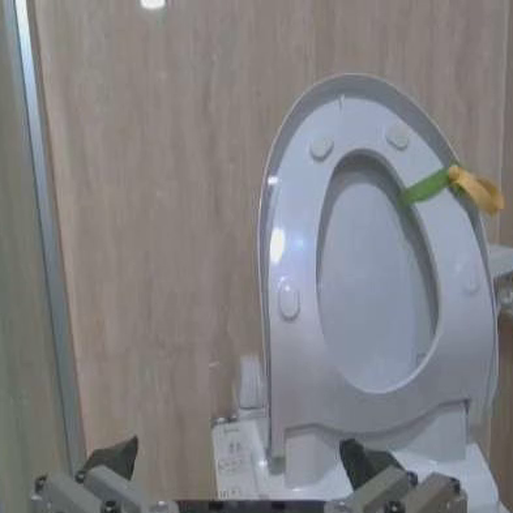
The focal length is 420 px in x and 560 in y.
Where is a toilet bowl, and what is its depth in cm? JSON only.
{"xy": [380, 329], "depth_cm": 75.5}
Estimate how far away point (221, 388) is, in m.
1.052
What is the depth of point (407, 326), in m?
0.755
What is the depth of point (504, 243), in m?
1.053
